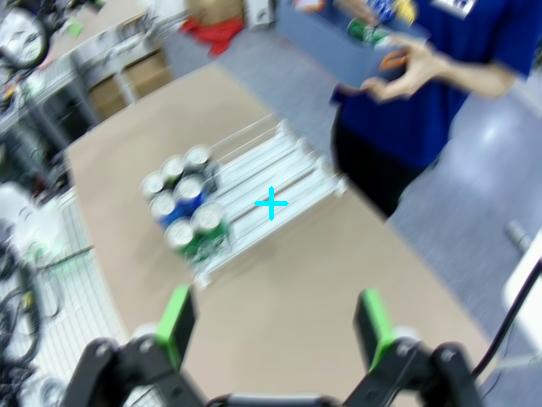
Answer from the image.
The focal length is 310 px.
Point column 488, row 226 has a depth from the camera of 1557 millimetres.
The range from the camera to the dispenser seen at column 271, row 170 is 715 millimetres.
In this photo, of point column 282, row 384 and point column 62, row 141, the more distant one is point column 62, row 141.
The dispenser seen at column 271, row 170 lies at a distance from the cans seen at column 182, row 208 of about 250 millimetres.
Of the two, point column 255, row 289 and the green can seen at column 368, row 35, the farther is point column 255, row 289.
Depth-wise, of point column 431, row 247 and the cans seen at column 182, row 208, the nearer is the cans seen at column 182, row 208.
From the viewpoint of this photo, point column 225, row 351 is 528 millimetres away.
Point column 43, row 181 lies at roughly 1821 millimetres from the camera.
